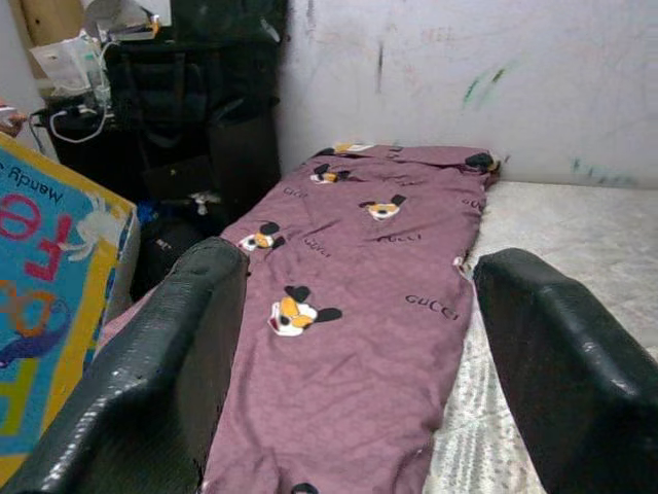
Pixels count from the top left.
Q1. Say how far the surface at <452, 408> is from the surface at <498, 77>.
A1. 0.984 metres

Q2. distance from camera to the surface at <451, 374>?
A2. 0.610 metres

Q3. I'd like to know which is nearer the camera: the surface at <369, 48> or the surface at <588, 223>.
A3. The surface at <588, 223>

Q4. Check whether the distance from the camera to the surface at <454, 29> is below 0.6 metres.
A4. No

Q5. the depth at the surface at <452, 408>?
A5. 0.568 metres

